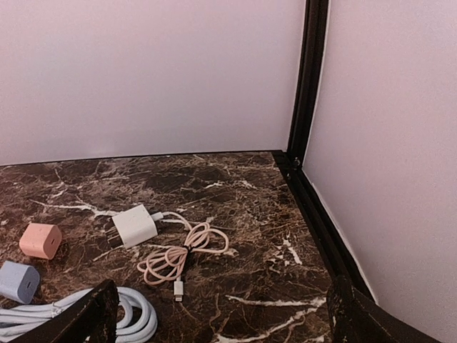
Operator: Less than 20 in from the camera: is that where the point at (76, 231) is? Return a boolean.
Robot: true
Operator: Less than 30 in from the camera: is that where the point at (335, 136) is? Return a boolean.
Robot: true
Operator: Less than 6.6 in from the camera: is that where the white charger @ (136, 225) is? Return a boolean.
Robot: false
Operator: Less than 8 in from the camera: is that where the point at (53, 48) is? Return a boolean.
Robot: false
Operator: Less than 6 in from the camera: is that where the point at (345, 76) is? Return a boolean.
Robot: false
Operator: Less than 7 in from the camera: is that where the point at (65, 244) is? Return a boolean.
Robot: false
